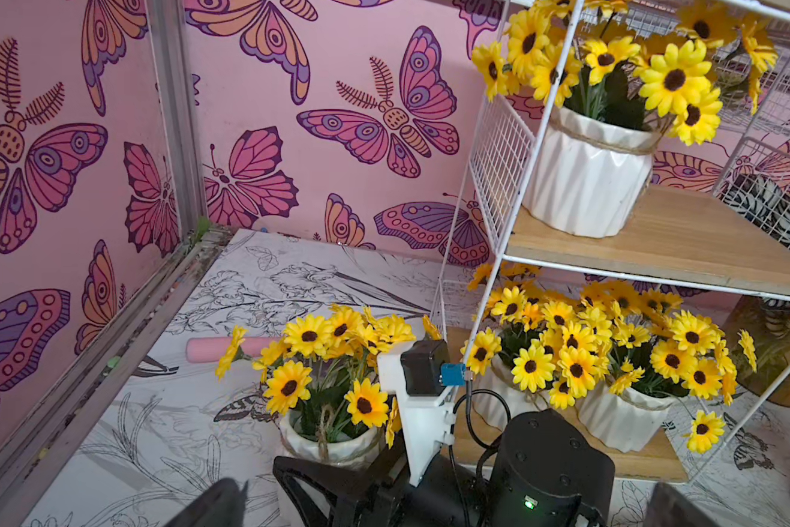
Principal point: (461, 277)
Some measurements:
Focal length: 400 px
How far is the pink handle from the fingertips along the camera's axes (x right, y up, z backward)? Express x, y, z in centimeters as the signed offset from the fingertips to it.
-26.5, -2.7, -35.3
